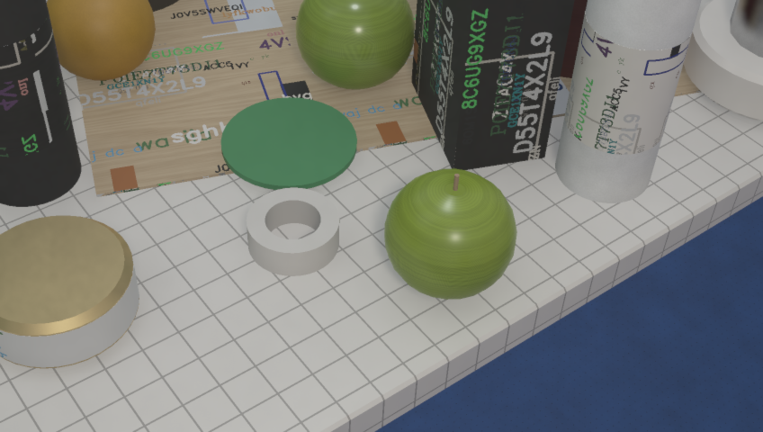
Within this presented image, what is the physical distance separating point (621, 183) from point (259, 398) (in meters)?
0.257

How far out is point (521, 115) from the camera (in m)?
0.657

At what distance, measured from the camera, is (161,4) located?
2.591ft

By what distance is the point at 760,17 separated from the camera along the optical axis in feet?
2.304

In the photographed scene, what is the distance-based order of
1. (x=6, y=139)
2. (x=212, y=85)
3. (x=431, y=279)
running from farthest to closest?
1. (x=212, y=85)
2. (x=6, y=139)
3. (x=431, y=279)

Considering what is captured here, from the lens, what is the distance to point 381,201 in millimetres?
659

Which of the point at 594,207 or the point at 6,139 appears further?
the point at 594,207

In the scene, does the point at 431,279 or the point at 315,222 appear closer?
the point at 431,279

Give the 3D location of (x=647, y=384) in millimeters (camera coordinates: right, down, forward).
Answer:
(340, 216, 1380)

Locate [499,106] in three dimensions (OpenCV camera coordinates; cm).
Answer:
(7.1, -6.6, 64.7)

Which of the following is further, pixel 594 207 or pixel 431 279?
pixel 594 207

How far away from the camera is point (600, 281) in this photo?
634 mm

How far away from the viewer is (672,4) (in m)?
0.567

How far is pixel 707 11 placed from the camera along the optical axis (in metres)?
0.753

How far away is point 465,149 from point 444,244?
0.122 m

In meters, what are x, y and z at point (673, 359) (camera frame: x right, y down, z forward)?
(0.382, 0.188, 1.411)

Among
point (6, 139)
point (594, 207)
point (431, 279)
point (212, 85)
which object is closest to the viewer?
point (431, 279)

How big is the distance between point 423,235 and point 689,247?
108.3cm

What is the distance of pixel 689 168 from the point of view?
0.690m

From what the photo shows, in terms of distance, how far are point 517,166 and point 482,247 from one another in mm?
138

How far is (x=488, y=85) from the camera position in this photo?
0.633 metres

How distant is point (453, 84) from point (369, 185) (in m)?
0.082

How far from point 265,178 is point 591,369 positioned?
2.755 feet
